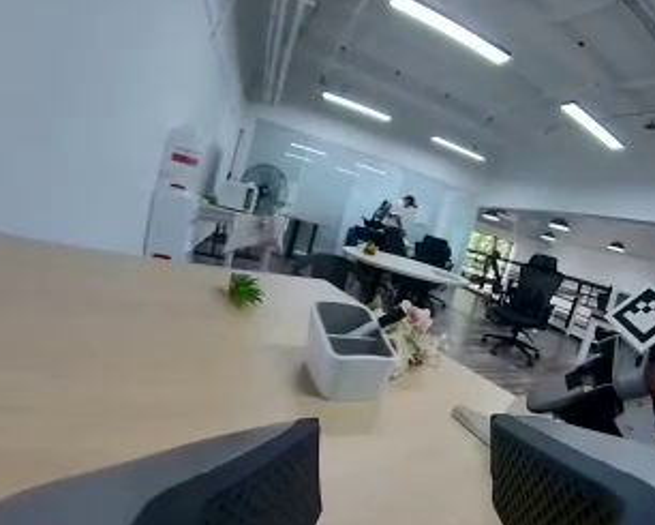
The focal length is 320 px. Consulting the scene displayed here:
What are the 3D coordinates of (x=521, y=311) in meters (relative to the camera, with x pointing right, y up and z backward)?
(2.108, -0.561, -3.117)

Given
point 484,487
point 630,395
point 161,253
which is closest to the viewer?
point 630,395

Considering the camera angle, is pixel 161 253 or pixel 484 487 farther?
pixel 161 253

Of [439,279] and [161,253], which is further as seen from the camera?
[161,253]

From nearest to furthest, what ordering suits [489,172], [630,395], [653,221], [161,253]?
[630,395] → [161,253] → [653,221] → [489,172]

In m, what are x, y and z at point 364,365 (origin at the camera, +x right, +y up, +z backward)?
(0.042, -0.123, -0.376)

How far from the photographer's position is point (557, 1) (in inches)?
83.54

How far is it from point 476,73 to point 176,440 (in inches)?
214.49

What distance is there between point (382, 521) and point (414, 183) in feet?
18.150

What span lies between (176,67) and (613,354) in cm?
258.5

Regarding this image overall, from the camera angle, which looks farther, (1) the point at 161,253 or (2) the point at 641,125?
(2) the point at 641,125

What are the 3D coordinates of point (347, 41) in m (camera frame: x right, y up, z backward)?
(0.180, 3.510, -4.614)

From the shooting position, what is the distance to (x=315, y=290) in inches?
35.83

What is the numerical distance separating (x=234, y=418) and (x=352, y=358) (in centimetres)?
14.3

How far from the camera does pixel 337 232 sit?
549.5 centimetres

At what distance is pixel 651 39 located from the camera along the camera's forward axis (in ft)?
5.882

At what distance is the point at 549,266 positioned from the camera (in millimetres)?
3040

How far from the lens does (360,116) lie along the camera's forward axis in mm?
5360

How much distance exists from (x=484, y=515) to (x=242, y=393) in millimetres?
279

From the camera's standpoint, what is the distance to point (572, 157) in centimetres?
419.0

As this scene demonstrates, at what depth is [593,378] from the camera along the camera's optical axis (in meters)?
0.238

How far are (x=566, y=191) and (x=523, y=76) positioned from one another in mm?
2003

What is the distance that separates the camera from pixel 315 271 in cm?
241.3
